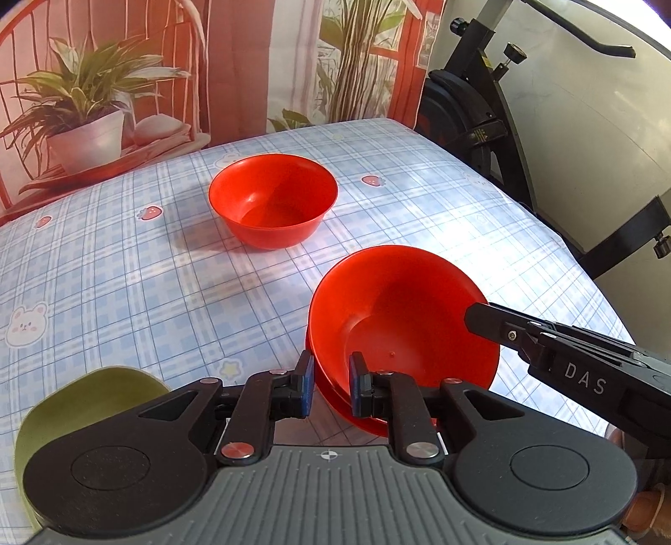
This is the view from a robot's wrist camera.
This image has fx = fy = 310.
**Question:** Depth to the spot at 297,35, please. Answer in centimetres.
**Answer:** Somewhere near 41.0 cm.

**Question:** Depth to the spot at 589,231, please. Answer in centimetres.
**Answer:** About 68.0 cm.

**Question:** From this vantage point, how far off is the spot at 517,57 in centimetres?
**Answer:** Approximately 46.0 cm.

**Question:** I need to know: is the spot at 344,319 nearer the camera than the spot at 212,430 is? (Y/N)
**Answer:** N

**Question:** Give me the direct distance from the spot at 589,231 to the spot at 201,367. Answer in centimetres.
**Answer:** Close to 100.5 cm.

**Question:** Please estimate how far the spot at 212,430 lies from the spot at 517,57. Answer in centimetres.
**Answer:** That's roughly 79.9 cm.

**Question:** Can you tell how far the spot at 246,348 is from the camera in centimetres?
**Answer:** Roughly 22.1 cm.

